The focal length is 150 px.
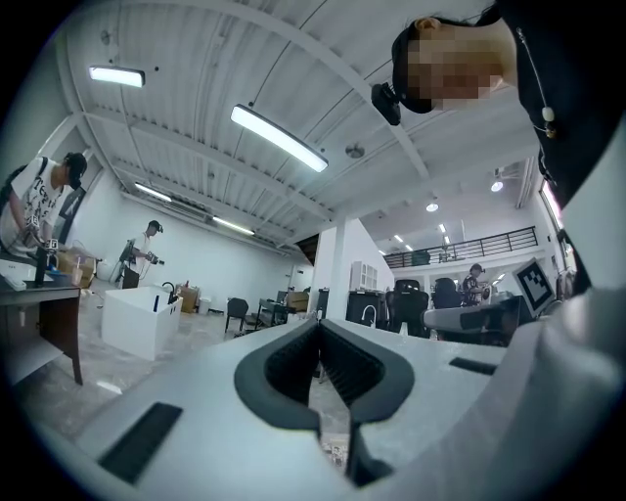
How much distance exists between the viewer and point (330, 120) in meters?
1.33

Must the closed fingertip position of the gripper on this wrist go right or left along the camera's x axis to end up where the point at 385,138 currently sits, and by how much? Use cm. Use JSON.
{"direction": "right", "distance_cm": 82.8}

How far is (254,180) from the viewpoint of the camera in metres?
2.20

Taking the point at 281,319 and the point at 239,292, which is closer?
the point at 281,319

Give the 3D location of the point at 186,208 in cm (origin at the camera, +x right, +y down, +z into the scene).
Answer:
(-356.0, -110.1, 326.6)

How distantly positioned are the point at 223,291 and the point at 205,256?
3.834 feet

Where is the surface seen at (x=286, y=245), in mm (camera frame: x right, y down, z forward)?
(-991, -117, 5061)

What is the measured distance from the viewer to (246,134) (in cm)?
159.0

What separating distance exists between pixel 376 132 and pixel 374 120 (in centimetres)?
15.0

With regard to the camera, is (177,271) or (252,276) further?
(252,276)

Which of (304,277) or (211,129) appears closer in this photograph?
(211,129)

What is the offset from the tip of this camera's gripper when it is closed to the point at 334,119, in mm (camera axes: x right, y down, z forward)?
(206, -1475, 1207)

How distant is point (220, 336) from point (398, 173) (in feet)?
13.52

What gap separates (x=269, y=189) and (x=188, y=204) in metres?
2.79

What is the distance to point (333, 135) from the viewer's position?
1506 mm

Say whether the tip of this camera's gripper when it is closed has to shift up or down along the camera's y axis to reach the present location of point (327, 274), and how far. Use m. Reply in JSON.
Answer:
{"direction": "down", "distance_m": 0.523}

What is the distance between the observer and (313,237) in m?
4.01

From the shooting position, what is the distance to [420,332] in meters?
1.37

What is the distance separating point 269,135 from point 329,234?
2.53 meters

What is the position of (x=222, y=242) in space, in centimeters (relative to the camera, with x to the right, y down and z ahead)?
(-290.2, -19.9, 421.2)

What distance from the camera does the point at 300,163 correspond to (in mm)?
2026

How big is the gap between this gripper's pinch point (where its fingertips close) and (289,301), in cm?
325.8

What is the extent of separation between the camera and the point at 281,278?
528.3 centimetres

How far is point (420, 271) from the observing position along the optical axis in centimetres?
562.9

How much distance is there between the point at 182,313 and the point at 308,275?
3.86 metres

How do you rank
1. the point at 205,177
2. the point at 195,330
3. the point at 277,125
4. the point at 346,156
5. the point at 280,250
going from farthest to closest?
1. the point at 280,250
2. the point at 205,177
3. the point at 195,330
4. the point at 346,156
5. the point at 277,125

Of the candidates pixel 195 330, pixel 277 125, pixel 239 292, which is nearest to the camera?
pixel 277 125
